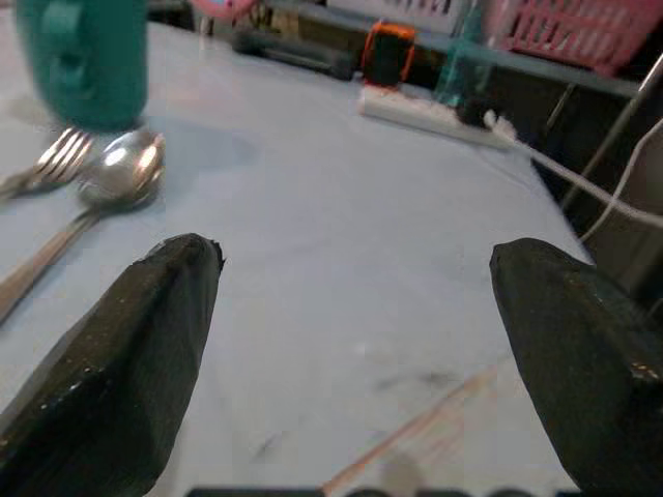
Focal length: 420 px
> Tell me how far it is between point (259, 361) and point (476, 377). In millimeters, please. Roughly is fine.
87 mm.
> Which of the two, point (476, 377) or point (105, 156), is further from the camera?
Point (105, 156).
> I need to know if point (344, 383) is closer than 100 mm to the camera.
No.
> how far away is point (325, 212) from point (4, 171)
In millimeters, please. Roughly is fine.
182 mm.
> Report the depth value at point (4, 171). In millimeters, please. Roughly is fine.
230 mm.
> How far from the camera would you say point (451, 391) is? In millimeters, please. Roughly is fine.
159 mm.
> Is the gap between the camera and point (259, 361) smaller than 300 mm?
Yes.
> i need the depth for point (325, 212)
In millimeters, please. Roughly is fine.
265 mm.
